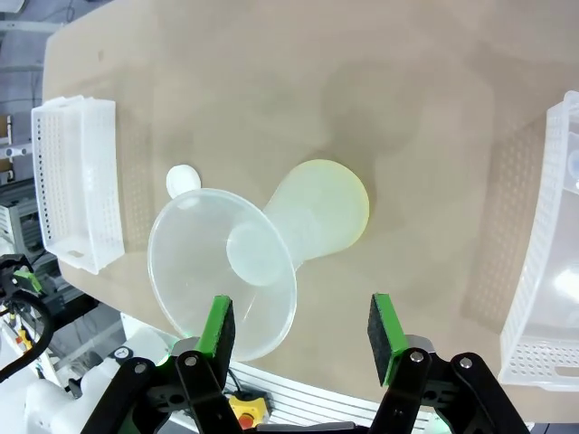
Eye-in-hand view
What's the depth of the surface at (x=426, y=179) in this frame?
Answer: 31.9 cm, roughly.
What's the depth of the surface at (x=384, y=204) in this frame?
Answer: 34.4 cm, roughly.
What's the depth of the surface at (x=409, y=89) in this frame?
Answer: 30.3 cm, roughly.
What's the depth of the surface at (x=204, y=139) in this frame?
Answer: 41.0 cm, roughly.
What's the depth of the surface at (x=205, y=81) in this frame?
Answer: 38.9 cm, roughly.
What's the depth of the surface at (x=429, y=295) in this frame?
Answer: 34.7 cm, roughly.
